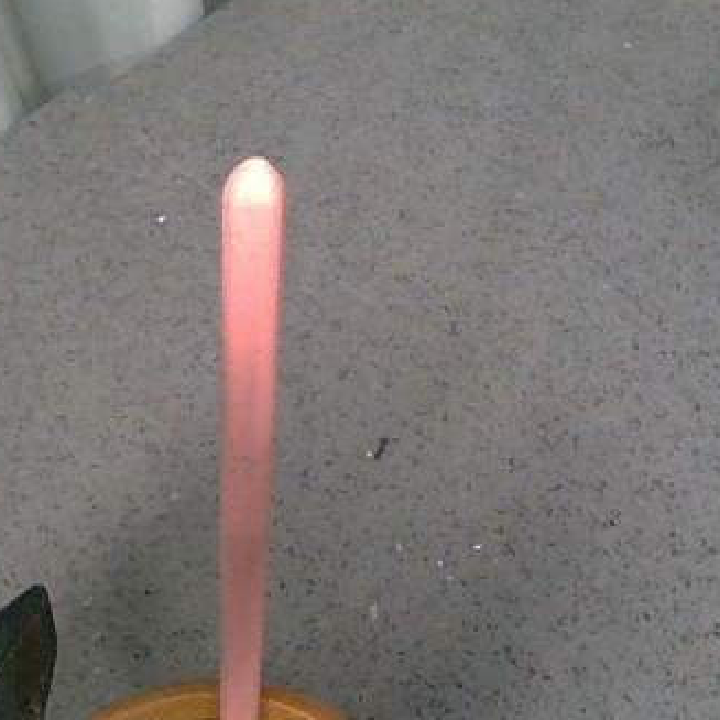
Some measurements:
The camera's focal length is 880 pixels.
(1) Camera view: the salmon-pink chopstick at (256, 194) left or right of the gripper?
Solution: With respect to the fingers, the salmon-pink chopstick at (256, 194) is located on the left.
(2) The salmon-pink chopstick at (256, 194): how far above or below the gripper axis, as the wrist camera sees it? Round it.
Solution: The up/down offset of the salmon-pink chopstick at (256, 194) from the tool axis, in the gripper's own frame, is 4 cm up.
